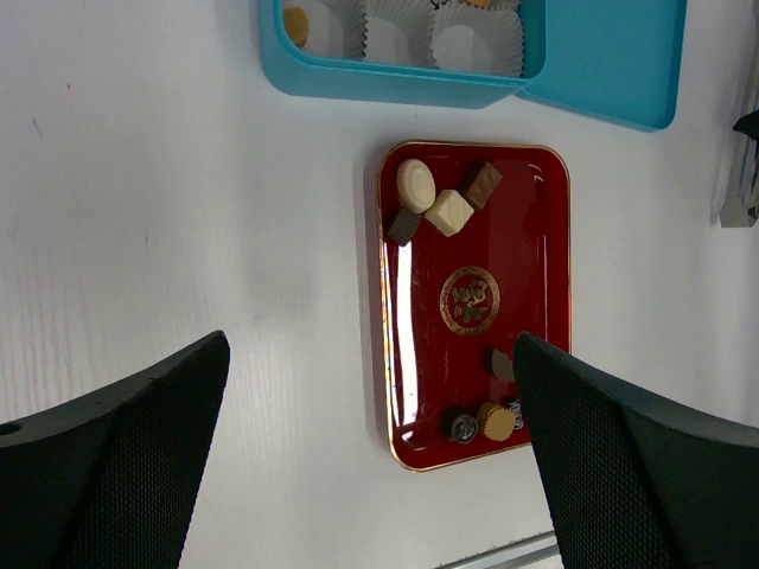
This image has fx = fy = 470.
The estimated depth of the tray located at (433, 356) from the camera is 35.8 centimetres.
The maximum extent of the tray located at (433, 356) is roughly 24.0 centimetres.
